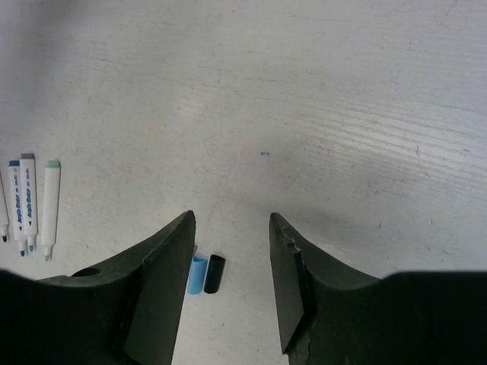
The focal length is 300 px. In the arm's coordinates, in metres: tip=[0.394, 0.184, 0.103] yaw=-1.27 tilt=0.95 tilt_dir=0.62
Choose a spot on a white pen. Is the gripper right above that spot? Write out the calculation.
White pen: pixel (53, 169)
Where the gripper would land: (280, 208)
Gap right in the image ≈ -0.245 m
Gap up in the image ≈ 0.033 m
Image right, in the arm's axes = (cos(yaw), sin(yaw)) = (cos(-1.27), sin(-1.27)) = (0.296, -0.955)
Image up, in the arm's axes = (-sin(yaw), cos(yaw)) = (0.955, 0.296)
Move = gap right × image right + gap up × image up = -0.245 × (0.296, -0.955) + 0.033 × (0.955, 0.296) = (-0.041, 0.244) m
Target = tip + move = (0.394, 0.184) + (-0.041, 0.244) = (0.353, 0.428) m
Distance to move = √((-0.041)² + 0.244²) = 0.247 m
Lined up (within 0.02 m)? 0.247 ≥ 0.02, so no
